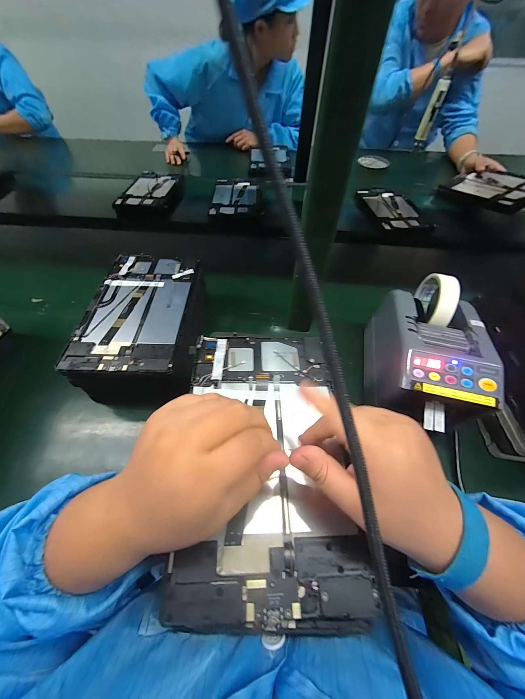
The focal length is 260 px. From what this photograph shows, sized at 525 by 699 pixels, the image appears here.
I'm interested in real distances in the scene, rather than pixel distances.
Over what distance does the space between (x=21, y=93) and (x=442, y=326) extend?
1.95m

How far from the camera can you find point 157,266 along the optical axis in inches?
17.35

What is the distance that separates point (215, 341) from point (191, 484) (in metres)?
0.19

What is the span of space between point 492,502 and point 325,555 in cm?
14.6

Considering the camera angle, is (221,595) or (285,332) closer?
(221,595)

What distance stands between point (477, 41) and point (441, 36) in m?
0.13

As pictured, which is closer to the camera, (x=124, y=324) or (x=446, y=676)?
(x=446, y=676)

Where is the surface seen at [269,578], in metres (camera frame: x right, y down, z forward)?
(0.004, 0.160, 0.177)

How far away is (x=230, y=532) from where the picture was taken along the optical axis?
19.3 centimetres

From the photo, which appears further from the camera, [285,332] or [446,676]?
[285,332]

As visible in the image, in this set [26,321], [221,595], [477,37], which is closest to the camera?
[221,595]

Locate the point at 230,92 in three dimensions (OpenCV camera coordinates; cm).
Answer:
(-13.3, -102.2, 103.2)

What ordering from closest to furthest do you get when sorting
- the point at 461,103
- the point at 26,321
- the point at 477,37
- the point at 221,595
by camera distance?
the point at 221,595
the point at 26,321
the point at 477,37
the point at 461,103

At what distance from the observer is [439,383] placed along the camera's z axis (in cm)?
28.4

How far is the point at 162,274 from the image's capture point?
42.8 centimetres

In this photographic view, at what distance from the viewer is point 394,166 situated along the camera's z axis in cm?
121.3

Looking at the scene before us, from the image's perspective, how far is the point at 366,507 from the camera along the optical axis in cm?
9.9

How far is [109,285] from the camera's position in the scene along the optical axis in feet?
1.34

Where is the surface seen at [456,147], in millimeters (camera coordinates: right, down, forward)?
(762, -797, 1032)

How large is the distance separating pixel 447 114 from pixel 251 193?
35.79 inches

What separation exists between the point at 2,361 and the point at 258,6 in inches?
46.79

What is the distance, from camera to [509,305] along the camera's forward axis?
0.39 m

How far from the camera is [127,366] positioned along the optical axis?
0.32m
